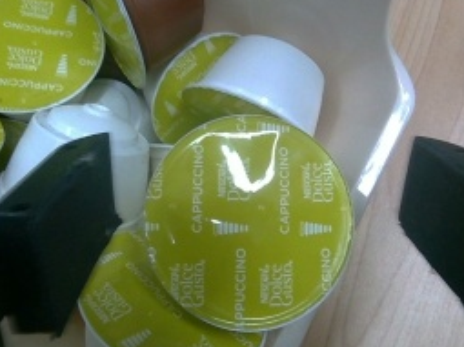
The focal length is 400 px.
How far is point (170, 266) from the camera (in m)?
0.085
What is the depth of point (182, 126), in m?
0.153
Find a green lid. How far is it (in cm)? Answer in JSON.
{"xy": [250, 213], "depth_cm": 8.7}
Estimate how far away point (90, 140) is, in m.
0.092
